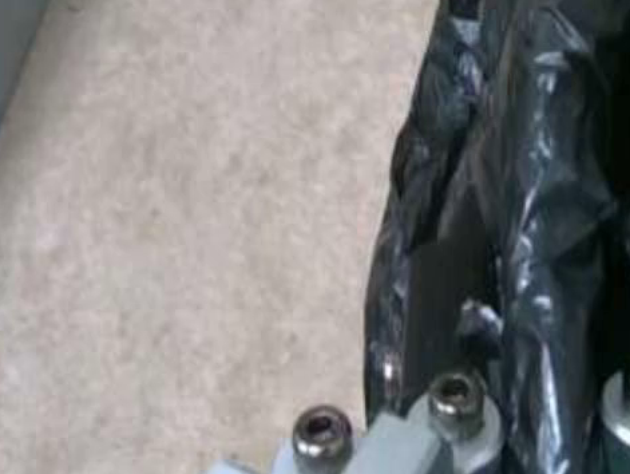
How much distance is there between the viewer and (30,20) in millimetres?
724

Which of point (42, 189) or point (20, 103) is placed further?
point (20, 103)

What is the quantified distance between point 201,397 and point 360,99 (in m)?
0.215

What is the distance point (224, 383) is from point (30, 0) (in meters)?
0.425

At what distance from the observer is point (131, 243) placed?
561 mm

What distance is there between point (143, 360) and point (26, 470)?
9.8 cm

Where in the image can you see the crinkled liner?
(529,194)

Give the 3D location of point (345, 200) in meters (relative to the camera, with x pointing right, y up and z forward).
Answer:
(0.026, 0.020, 0.501)

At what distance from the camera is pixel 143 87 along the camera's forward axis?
0.640 m

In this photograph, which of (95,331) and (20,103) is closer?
(95,331)

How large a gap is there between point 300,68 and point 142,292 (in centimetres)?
19.2

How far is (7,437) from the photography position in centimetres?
51.9

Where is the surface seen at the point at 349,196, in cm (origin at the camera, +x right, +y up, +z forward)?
(2.9, 2.3, 50.1)

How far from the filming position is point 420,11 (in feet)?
1.824

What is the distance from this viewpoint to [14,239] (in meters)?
0.610

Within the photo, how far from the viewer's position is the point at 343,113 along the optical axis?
1.773 feet

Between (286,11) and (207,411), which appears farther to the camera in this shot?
(286,11)

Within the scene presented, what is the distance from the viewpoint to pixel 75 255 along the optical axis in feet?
1.894
